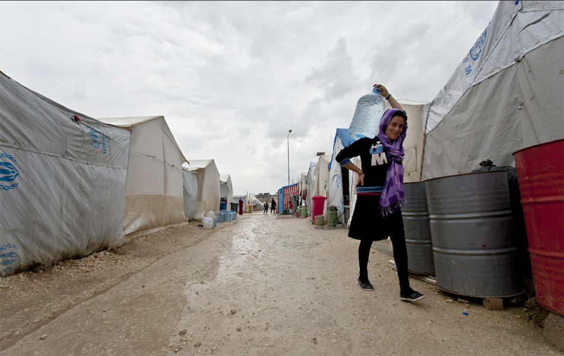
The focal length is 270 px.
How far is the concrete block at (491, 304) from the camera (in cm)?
212.5
